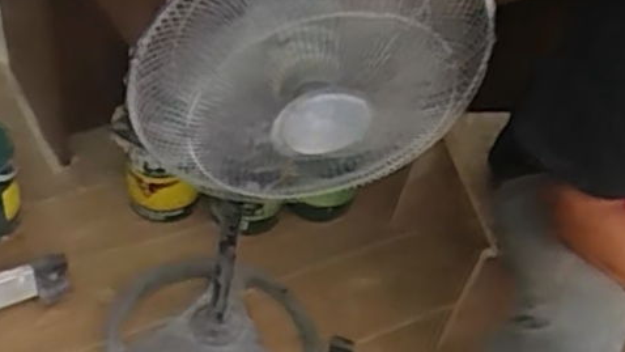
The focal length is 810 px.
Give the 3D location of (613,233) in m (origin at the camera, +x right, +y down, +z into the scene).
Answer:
(0.381, 0.076, 1.068)

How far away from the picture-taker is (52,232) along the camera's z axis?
5.481 feet

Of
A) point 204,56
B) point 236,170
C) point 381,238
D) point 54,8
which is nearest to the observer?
point 204,56

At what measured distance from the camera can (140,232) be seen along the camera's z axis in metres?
1.692

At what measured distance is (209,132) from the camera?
0.910 metres

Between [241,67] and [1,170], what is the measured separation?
836 mm

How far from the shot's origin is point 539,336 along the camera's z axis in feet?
3.432

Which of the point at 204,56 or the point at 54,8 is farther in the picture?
the point at 54,8

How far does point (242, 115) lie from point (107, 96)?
82.9cm

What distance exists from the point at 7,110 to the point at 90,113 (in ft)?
1.046

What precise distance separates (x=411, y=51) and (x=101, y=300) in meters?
0.924

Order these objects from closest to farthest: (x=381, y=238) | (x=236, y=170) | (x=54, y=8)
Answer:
(x=236, y=170)
(x=54, y=8)
(x=381, y=238)

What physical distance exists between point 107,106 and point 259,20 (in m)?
0.881

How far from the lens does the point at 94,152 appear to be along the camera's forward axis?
1.818 meters

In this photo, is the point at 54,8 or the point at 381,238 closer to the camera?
the point at 54,8

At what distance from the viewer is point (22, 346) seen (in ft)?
4.827

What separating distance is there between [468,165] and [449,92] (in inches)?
18.20

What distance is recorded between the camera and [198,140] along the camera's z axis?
0.910 m

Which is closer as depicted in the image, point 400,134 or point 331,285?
point 400,134

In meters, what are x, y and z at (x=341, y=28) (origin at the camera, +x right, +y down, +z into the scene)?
(0.030, -0.164, 0.943)

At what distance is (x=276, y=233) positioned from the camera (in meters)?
1.770

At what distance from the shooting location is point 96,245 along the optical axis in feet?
5.496

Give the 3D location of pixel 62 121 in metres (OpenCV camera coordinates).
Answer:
(-0.582, -0.127, 1.853)
